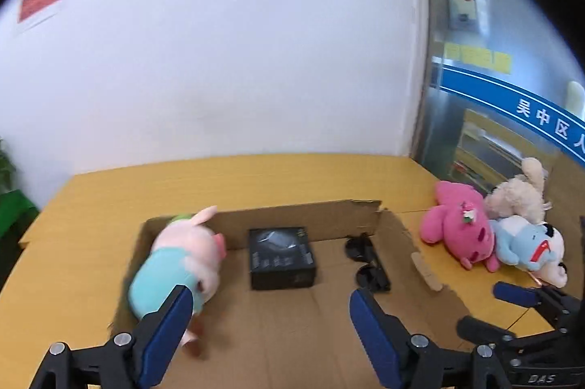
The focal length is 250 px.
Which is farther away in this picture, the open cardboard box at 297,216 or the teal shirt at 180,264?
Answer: The open cardboard box, I'd say.
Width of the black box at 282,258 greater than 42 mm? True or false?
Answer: True
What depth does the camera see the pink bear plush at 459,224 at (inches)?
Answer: Approximately 16.1 in.
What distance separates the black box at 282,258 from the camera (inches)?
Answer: It's 14.5 in away.
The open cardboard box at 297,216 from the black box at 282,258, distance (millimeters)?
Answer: My estimate is 100 mm.
